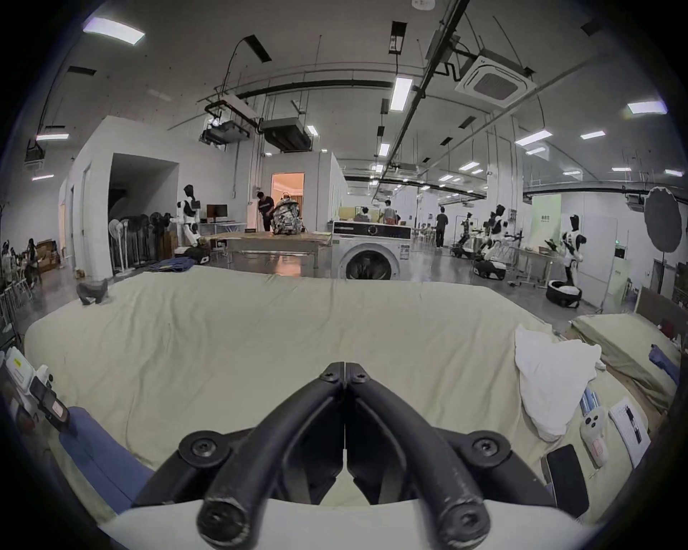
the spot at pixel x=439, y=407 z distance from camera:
28.0 cm
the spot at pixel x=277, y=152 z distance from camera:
585.9 cm
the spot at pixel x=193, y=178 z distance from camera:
396.6 cm
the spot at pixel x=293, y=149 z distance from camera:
554.4 cm
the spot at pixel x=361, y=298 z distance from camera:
74.9 cm
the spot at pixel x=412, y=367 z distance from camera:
38.7 cm
